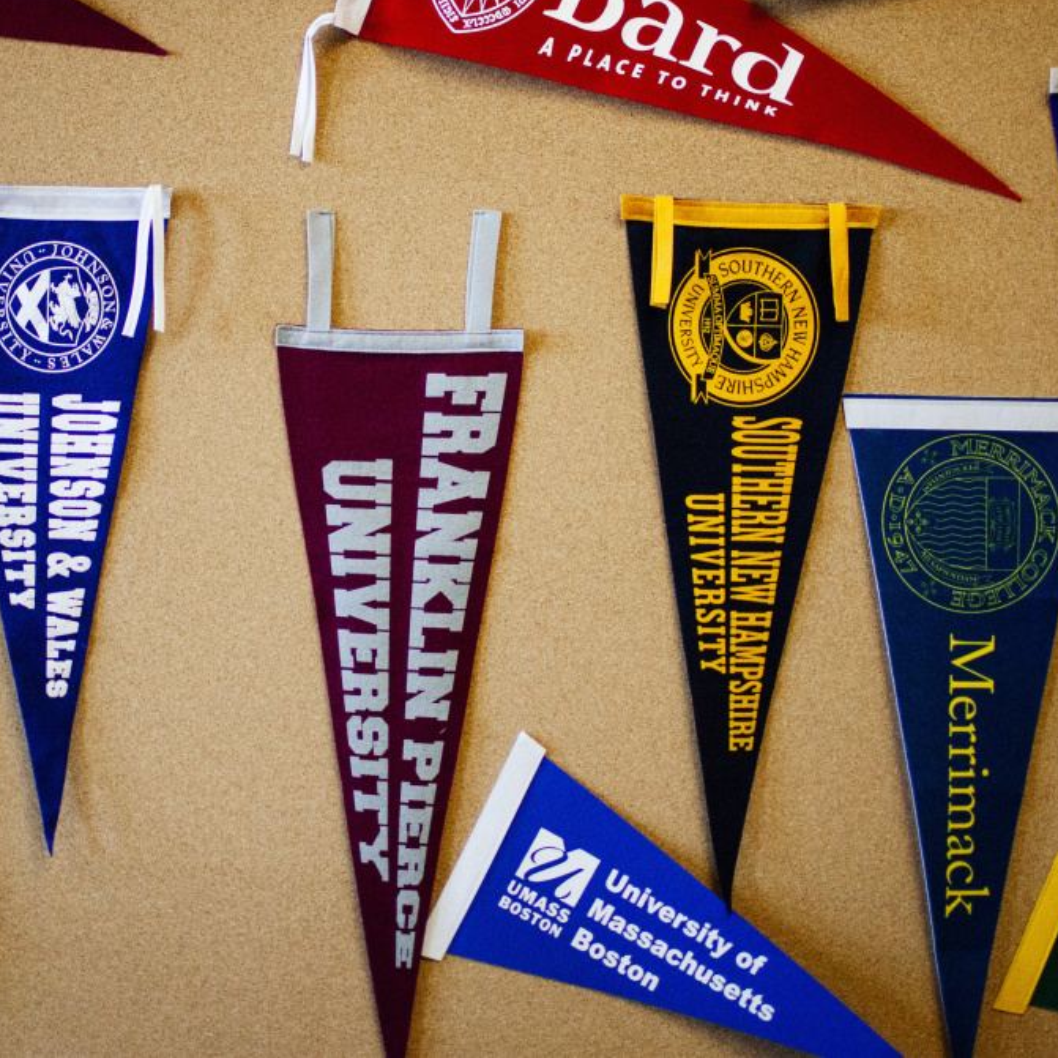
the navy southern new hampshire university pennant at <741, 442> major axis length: 610 millimetres
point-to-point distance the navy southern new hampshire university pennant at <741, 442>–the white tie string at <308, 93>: 489 millimetres
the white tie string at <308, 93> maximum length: 127 millimetres
